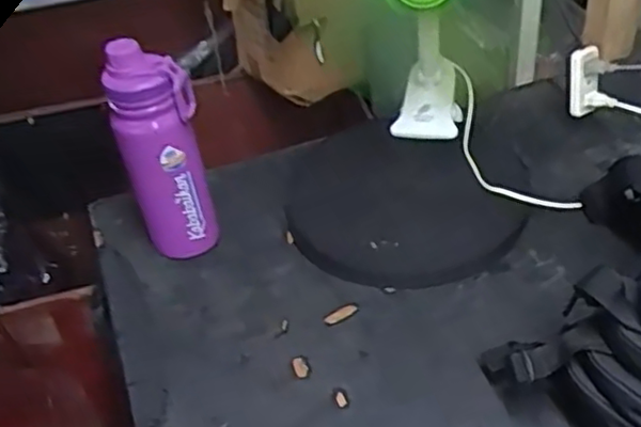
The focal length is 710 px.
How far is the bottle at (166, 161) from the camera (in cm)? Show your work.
Edge pixels: (131, 38), (179, 259)
True size ≈ 23.7 cm
Apparent size = √((179 - 131)² + (259 - 38)²) = 226 px
Distance from the camera = focal length × true size / apparent size = 710 × 23.7 / 226 = 74.5 cm
